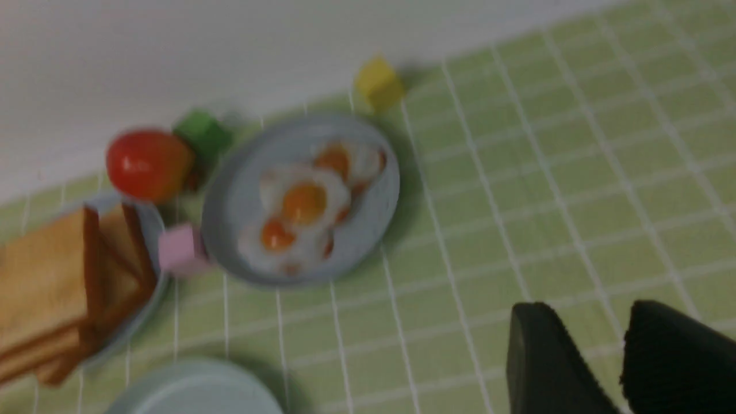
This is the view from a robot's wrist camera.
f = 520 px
Operator: Can you tell how far the surface at (263, 65) is from the camera in centimetres? A rough figure will do. Format: JSON
Robot: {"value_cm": 52}
Operator: What's the depth of the surface at (188, 209) in this frame in centimetres? A rough figure will do. Format: JSON
Robot: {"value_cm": 51}
Operator: Given 30 cm, is the surface at (242, 41) nearer the camera than that? Format: JSON
Robot: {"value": false}
Operator: Report the depth value at the surface at (28, 172). I need it in centimetres. A rough figure will do. Format: JSON
Robot: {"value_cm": 61}
Operator: What's the as-the-crow-flies distance from the surface at (43, 76) to the surface at (303, 81) in centimetres? A rough figure will do. Format: JSON
Robot: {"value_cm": 24}
Operator: Say the depth of the surface at (695, 264). I need it in centimetres. A rough figure will do. Format: JSON
Robot: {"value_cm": 35}
Operator: In this photo, does the surface at (43, 76) lie less than 20 cm from the point the shot was taken from? Format: JSON
Robot: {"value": false}
